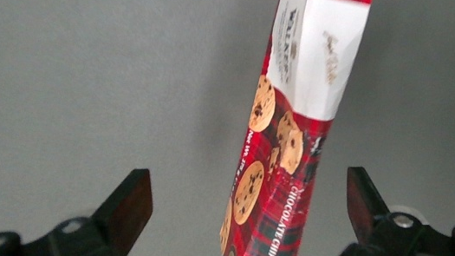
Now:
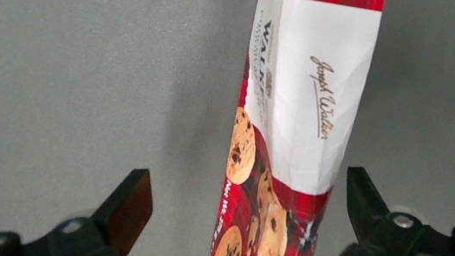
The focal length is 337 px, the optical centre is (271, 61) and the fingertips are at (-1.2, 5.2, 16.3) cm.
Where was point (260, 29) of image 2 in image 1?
[286, 15]
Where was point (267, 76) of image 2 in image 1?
[292, 45]
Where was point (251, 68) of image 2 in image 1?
[274, 45]
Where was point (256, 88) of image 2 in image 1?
[279, 58]
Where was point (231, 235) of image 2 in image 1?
[253, 168]
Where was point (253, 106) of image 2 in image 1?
[274, 73]
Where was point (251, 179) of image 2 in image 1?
[270, 125]
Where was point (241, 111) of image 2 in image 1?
[263, 78]
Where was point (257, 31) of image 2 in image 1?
[283, 16]
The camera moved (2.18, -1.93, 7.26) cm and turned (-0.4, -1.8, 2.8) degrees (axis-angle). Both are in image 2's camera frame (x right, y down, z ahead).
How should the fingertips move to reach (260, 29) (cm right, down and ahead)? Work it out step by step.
Same point in image 1: (286, 15)
Lens distortion: small
With the camera's turn undone = (286, 15) rotated by (0.4, 1.8, -2.8) degrees = (294, 12)
Parallax in x = 294 - 260 = 34 px
Pixels from centre = 294 - 271 = 23 px
Depth = (focal length * move right - pixels from centre * move ahead) / parallax = (337 * 2.18 - 23 * 7.26) / 34 = (734.66 - 166.98) / 34 = 567.68 / 34 = 16.7 cm
Right of the camera = (x - centre x) * depth / focal length = (260 - 271) * 16.7 / 337 = -0.5 cm
Down from the camera = (y - centre y) * depth / focal length = (29 - 61) * 16.7 / 337 = -1.6 cm
From the fingertips = (right, down, depth) - fingertips = (-0.5, -1.6, 16.7) - (-1.2, 5.2, 16.3) = (0.7, -6.8, 0.4) cm
Between the fingers? no
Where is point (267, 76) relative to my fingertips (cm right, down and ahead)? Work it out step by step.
Same point in image 1: (292, 45)
Lens distortion: small
With the camera's turn undone = (292, 45) rotated by (0.4, 1.8, -2.8) degrees = (302, 41)
Parallax in x = 302 - 267 = 35 px
Pixels from centre = 302 - 271 = 31 px
Depth = (focal length * move right - pixels from centre * move ahead) / parallax = (337 * 2.18 - 31 * 7.26) / 35 = (734.66 - 225.06) / 35 = 509.6 / 35 = 14.6 cm
Right of the camera = (x - centre x) * depth / focal length = (267 - 271) * 14.6 / 337 = -0.2 cm
Down from the camera = (y - centre y) * depth / focal length = (76 - 61) * 14.6 / 337 = 0.6 cm
From the fingertips = (right, down, depth) - fingertips = (-0.2, 0.6, 14.6) - (-1.2, 5.2, 16.3) = (1.0, -4.6, -1.7) cm
Between the fingers? no
